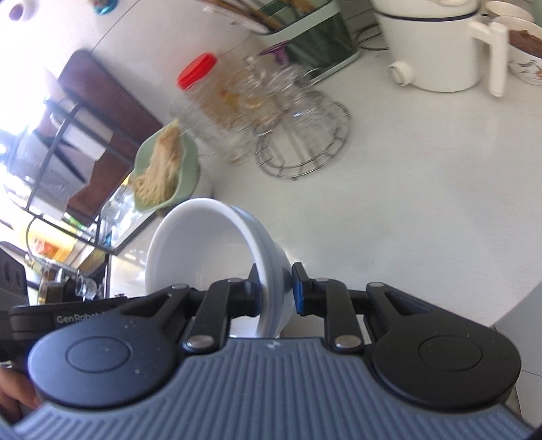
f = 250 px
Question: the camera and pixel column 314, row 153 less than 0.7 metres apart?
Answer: yes

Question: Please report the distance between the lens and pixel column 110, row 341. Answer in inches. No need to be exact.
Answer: 2 inches

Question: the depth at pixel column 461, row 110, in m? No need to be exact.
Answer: 0.26 metres

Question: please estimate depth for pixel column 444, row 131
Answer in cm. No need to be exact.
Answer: 27 centimetres

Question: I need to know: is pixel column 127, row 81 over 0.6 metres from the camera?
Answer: no

